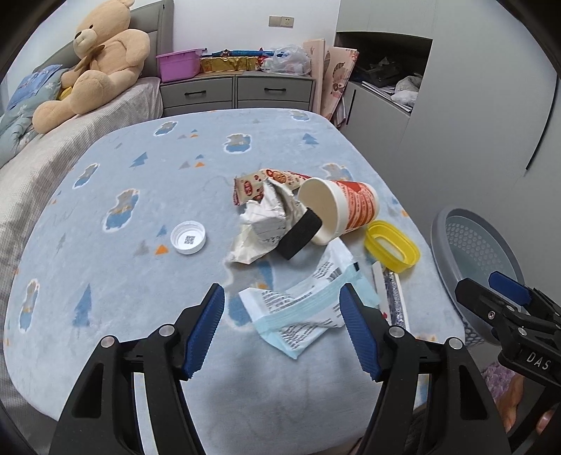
Measured from the camera, the white cap near (188, 237) is 9.1in away.
Out of the grey perforated bin near (438, 228) and the light blue blanket near (140, 280), closest to the camera is the light blue blanket.
The distance of the tipped red-printed paper cup near (347, 207) from the grey dresser near (238, 91) is about 47.7in.
